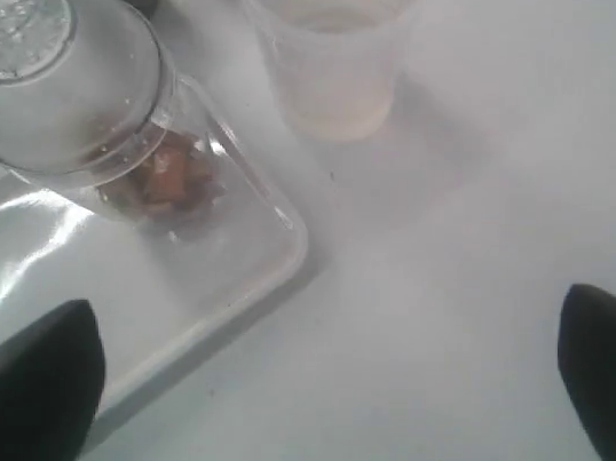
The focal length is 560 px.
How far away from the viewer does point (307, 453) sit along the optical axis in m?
0.351

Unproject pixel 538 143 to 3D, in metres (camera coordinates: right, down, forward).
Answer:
(0.162, -0.061, 0.393)

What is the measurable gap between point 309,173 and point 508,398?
0.630 ft

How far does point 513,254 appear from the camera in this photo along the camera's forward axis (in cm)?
37.5

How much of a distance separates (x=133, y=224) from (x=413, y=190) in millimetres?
191

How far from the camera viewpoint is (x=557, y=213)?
0.381m

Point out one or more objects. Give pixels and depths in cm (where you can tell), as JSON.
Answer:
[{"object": "frosted cup", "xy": [333, 47]}, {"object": "capped cup", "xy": [76, 98], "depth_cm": 21.8}]

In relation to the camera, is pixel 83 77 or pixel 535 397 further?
pixel 535 397

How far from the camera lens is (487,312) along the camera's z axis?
36.7cm

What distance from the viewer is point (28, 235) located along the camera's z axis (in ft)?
1.257

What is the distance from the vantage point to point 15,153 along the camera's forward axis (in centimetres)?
22.6

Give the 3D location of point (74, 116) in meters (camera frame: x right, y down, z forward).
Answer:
(-0.091, -0.045, 0.221)

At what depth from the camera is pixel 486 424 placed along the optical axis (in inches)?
13.87

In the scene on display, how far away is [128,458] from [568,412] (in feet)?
0.875

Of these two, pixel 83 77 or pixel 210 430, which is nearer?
pixel 83 77

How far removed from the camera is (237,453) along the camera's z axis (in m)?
0.348

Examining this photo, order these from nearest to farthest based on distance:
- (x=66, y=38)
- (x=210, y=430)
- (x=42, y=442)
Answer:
1. (x=42, y=442)
2. (x=66, y=38)
3. (x=210, y=430)

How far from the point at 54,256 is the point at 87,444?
0.120 meters
